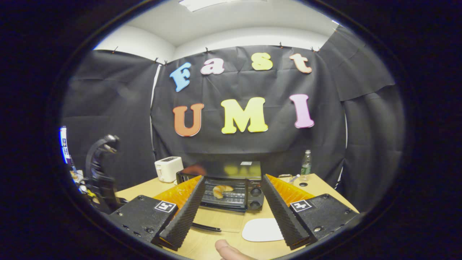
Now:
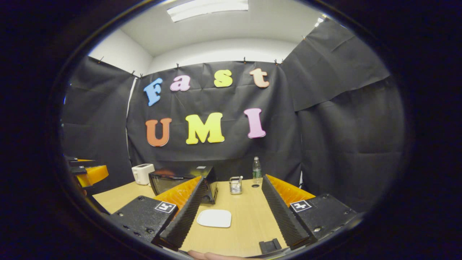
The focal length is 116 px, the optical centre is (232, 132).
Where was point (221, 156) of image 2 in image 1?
[263, 148]
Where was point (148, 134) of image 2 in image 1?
[176, 122]
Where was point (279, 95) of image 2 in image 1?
[323, 83]
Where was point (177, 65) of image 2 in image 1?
[206, 49]
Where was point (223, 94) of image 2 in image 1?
[264, 78]
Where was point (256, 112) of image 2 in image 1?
[302, 98]
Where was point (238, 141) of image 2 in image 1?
[283, 131]
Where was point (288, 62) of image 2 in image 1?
[326, 50]
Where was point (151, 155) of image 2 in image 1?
[180, 146]
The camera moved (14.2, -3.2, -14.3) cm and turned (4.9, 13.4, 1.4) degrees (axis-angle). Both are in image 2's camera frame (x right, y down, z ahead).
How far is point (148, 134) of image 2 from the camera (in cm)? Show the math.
Same point in image 1: (176, 122)
Lens distortion: too large to triangulate
Depth: about 99.4 cm
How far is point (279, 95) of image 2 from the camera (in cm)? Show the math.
Same point in image 1: (323, 83)
Lens distortion: too large to triangulate
Depth: about 110.5 cm
